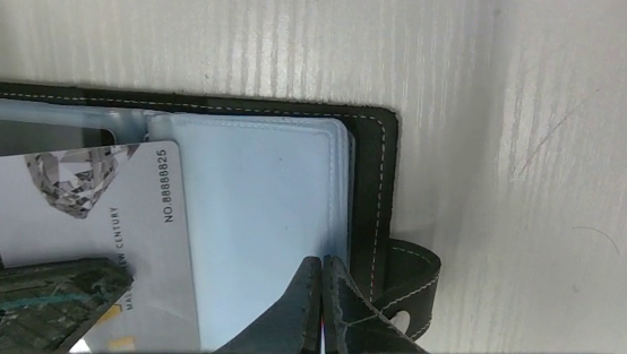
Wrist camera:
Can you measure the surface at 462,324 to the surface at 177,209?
approximately 10.1 centimeters
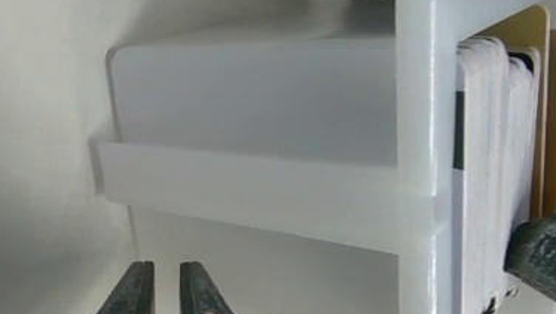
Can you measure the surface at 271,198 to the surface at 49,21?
approximately 5.9 centimeters
